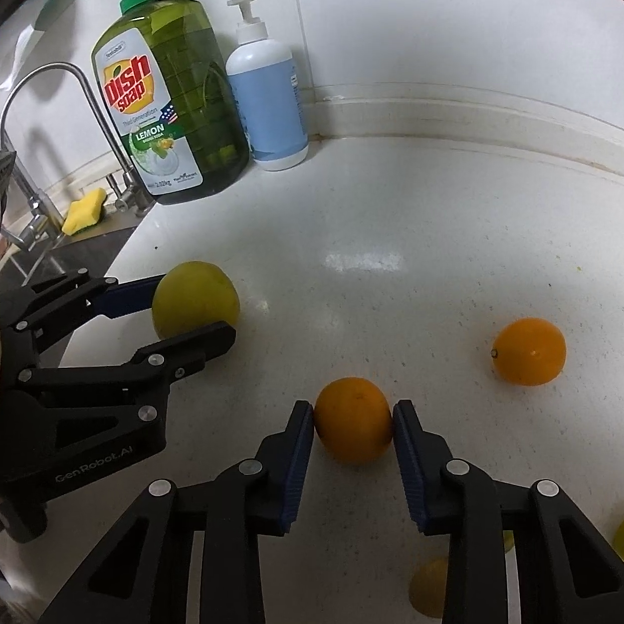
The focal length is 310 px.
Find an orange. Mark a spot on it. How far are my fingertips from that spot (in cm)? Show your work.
Where the fingertips would meet: pixel (355, 411), depth ≈ 12.9 cm
Orange: pixel (354, 420), depth ≈ 11.1 cm
Forward = object depth - fingertip depth = 11.1 - 12.9 = -1.8 cm
Right of the fingertips ≈ -0.1 cm
Down from the fingertips ≈ -0.2 cm
Distance = √(forward² + right² + down²) = √((-1.8)² + (-0.1)² + (-0.2)²) = 1.8 cm
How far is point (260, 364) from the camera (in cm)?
16.0
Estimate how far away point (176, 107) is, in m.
0.179
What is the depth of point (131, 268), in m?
0.225
